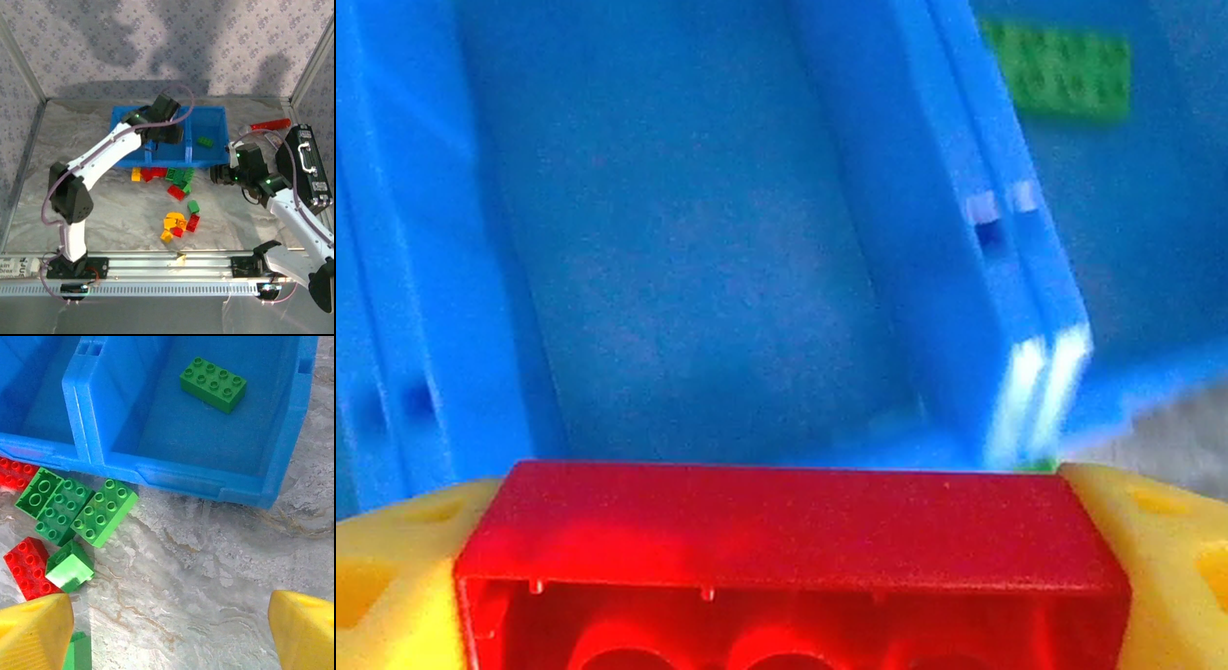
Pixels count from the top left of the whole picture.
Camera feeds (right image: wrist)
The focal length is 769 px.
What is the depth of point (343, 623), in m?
0.07
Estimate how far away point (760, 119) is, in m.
0.30
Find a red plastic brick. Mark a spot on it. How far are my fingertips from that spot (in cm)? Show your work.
Where the fingertips would meet: pixel (783, 521), depth ≈ 9.3 cm
Red plastic brick: pixel (793, 546), depth ≈ 7.0 cm
Forward = object depth − fingertip depth = 7.0 − 9.3 = -2.3 cm
Right of the fingertips ≈ 0.1 cm
Down from the fingertips ≈ -0.6 cm
Total distance = √(forward² + right² + down²) = √((-2.3)² + 0.1² + (-0.6)²) = 2.4 cm
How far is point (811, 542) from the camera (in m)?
0.07
